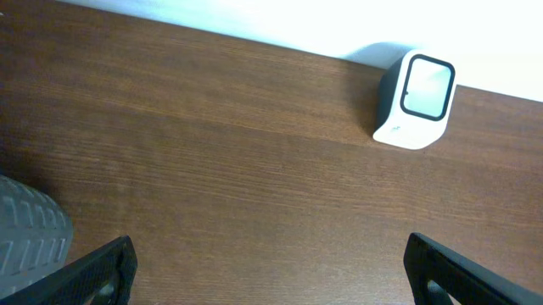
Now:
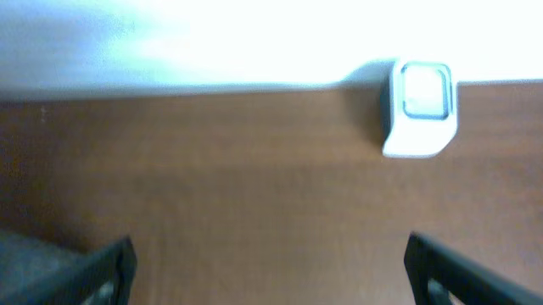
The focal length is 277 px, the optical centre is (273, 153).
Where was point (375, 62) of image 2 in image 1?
[386, 44]
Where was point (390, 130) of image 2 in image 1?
[386, 119]
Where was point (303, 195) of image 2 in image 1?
[286, 166]
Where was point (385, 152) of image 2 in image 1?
[374, 138]
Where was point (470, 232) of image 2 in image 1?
[430, 228]
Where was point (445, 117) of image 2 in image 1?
[439, 119]
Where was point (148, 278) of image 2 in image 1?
[112, 224]
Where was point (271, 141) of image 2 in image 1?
[263, 105]
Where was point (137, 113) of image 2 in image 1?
[119, 41]
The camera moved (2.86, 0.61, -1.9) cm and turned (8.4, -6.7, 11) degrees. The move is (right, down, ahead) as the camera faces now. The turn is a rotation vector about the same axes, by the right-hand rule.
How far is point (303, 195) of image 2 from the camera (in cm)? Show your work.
Same point in image 1: (286, 166)
Lens distortion: small
Without the rotation = (286, 166) rotated by (-8.4, 6.7, -11) degrees = (325, 202)
Parallax in x = 325 - 303 = 22 px
Pixels from centre = 325 - 273 = 52 px
Depth = (focal length × move right - pixels from centre × move ahead) / parallax = (277 × 2.86 - 52 × (-1.9)) / 22 = (792.22 - (-98.8)) / 22 = 891.02 / 22 = 40.5 cm
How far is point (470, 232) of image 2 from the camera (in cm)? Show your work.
Same point in image 1: (430, 228)
Lens distortion: small
Without the rotation = (430, 228) rotated by (-8.4, 6.7, -11) degrees = (502, 242)
Parallax in x = 502 - 470 = 32 px
Pixels from centre = 502 - 273 = 229 px
Depth = (focal length × move right - pixels from centre × move ahead) / parallax = (277 × 2.86 - 229 × (-1.9)) / 32 = (792.22 - (-435.1)) / 32 = 1227.32 / 32 = 38.4 cm
